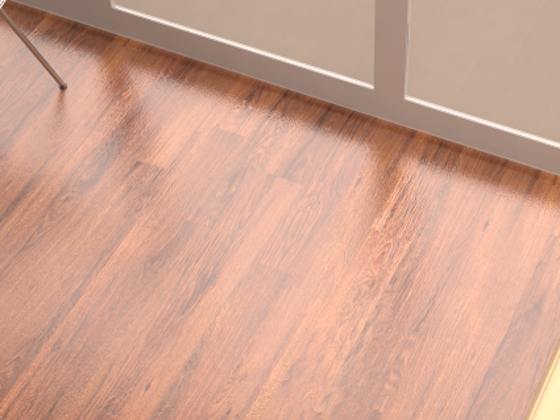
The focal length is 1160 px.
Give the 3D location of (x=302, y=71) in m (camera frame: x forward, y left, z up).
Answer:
(3.62, -0.07, 0.42)

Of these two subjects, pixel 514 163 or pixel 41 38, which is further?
pixel 41 38

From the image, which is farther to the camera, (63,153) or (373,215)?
(63,153)

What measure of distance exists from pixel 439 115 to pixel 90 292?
3.75ft

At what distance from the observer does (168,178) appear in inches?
138

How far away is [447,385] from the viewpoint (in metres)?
2.96

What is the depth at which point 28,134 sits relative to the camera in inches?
144

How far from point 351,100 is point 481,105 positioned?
17.1 inches

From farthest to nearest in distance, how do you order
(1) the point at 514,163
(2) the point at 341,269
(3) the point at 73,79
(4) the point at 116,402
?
(3) the point at 73,79
(1) the point at 514,163
(2) the point at 341,269
(4) the point at 116,402

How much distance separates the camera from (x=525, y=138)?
132 inches

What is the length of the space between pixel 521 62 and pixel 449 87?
0.26m

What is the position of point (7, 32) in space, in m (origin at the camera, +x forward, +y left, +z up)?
(3.97, 0.90, 0.58)

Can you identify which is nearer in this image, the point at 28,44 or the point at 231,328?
the point at 231,328

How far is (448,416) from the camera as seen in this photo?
9.52 ft

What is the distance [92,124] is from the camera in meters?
3.66

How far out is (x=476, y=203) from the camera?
11.0ft

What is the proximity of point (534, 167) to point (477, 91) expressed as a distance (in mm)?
307

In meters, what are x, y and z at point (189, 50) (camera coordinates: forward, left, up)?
(3.80, 0.29, 0.51)

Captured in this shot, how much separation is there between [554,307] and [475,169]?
0.54m

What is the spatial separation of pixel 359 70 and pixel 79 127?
88cm

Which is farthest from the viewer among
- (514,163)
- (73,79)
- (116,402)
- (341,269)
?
(73,79)

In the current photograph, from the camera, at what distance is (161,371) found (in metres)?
3.04

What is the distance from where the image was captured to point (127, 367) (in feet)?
10.0
